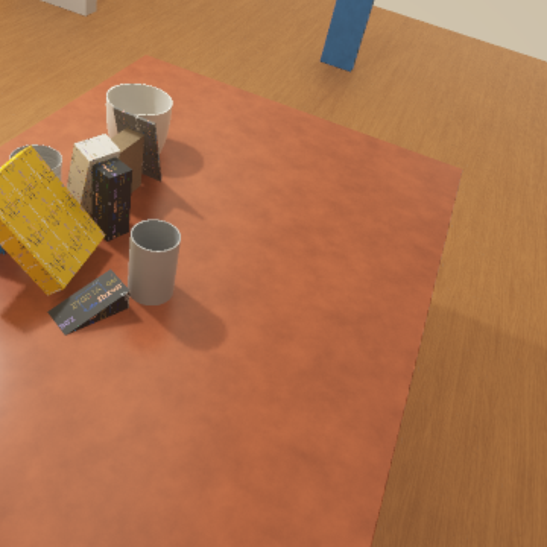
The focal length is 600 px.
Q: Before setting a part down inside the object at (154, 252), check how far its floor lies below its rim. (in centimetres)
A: 12.5
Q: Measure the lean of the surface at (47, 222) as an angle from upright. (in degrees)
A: 44
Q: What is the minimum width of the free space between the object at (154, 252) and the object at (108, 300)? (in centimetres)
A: 1.7
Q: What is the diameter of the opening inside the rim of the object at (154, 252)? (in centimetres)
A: 8.0
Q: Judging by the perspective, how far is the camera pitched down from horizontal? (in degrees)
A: 41
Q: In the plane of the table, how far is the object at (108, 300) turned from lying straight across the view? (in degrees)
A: 42
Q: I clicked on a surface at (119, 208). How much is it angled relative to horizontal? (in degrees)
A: 90
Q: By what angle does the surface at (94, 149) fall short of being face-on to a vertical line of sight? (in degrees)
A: 15
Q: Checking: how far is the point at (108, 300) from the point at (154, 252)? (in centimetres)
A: 12.0
